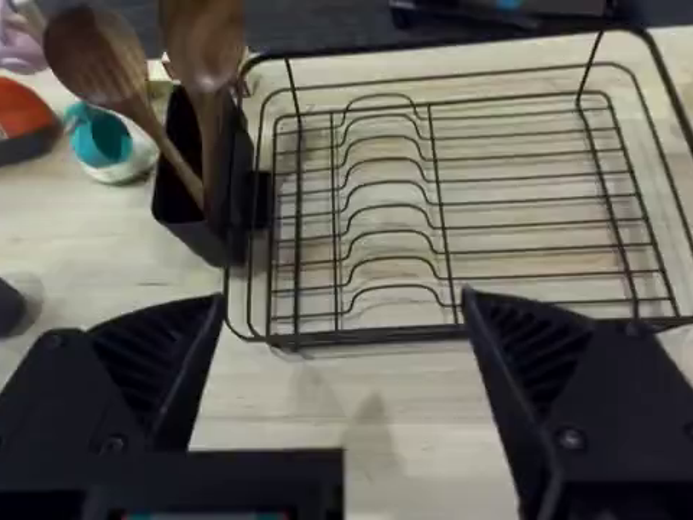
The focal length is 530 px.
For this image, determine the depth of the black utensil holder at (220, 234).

44.7 centimetres

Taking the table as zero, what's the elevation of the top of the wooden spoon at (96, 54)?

22.3 centimetres

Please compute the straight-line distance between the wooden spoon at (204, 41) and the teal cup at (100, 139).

18.6 centimetres

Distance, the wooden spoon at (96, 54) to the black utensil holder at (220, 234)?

17.0 centimetres

